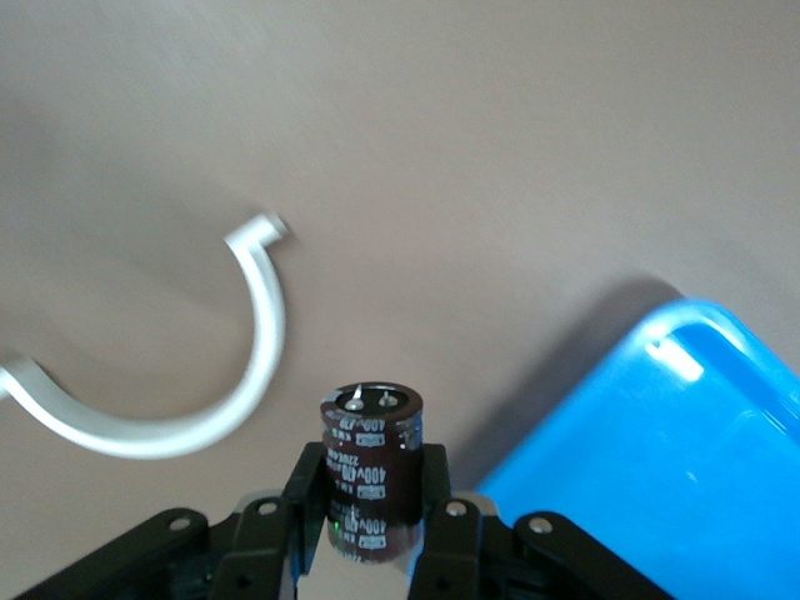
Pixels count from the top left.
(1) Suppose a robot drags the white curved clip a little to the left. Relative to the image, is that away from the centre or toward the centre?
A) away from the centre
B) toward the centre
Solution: A)
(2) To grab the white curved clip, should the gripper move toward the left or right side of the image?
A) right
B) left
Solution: B)
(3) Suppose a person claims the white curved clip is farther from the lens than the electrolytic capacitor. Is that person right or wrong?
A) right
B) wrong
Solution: A)
